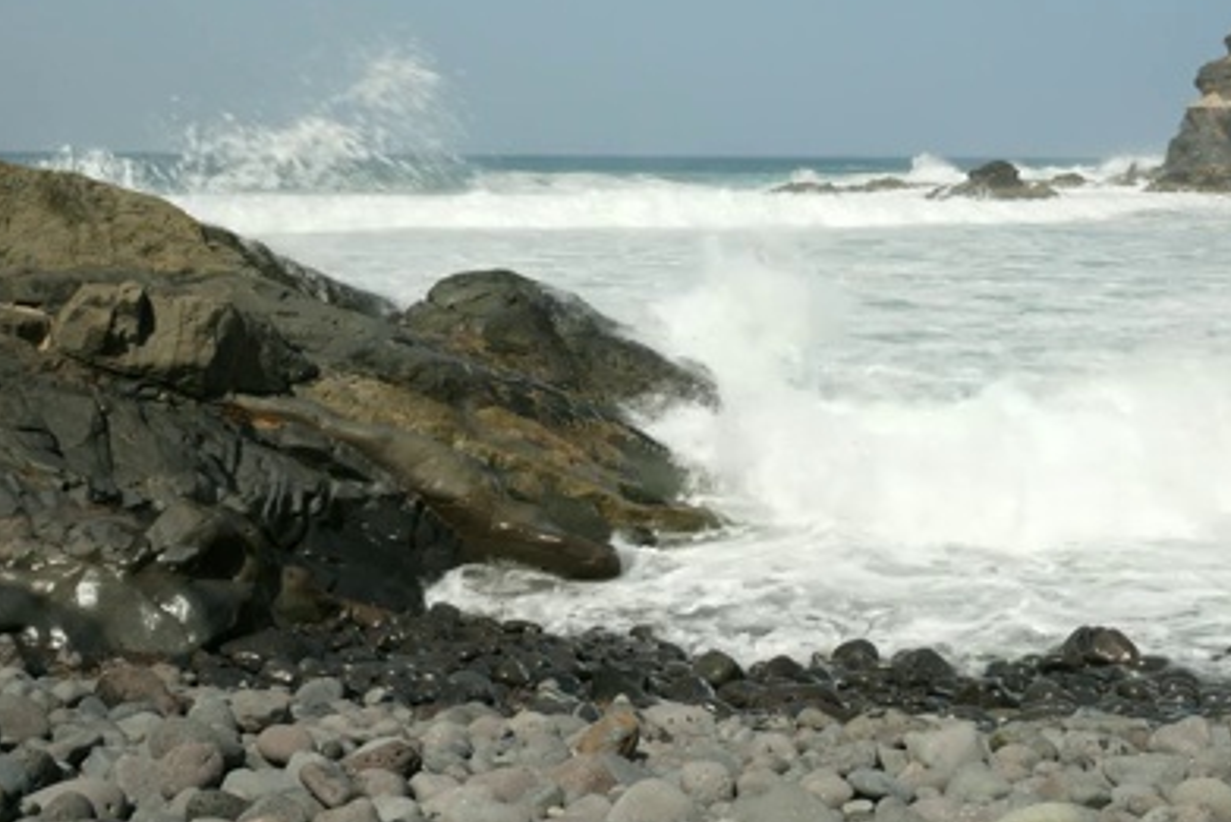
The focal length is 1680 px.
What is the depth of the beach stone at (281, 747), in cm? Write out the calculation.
Edge pixels: (253, 744), (316, 744)
True size ≈ 17.2 cm
Size in pixels = 316 − 253 = 63 px
Distance from the camera = focal length × true size / size in pixels = 1680 × 17.2 / 63 = 458.7 cm
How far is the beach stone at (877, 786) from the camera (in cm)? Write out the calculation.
Edge pixels: (851, 787), (906, 787)
True size ≈ 14.5 cm
Size in pixels = 906 − 851 = 55 px
Distance from the camera = focal length × true size / size in pixels = 1680 × 14.5 / 55 = 442.9 cm
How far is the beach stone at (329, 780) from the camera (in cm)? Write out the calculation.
Edge pixels: (305, 759), (348, 803)
True size ≈ 15.3 cm
Size in pixels = √((348 − 305)² + (803 − 759)²) = 62 px
Distance from the camera = focal length × true size / size in pixels = 1680 × 15.3 / 62 = 414.6 cm
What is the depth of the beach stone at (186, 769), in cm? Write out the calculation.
Edge pixels: (155, 776), (224, 756)
True size ≈ 18.5 cm
Size in pixels = √((224 − 155)² + (776 − 756)²) = 72 px
Distance from the camera = focal length × true size / size in pixels = 1680 × 18.5 / 72 = 431.7 cm
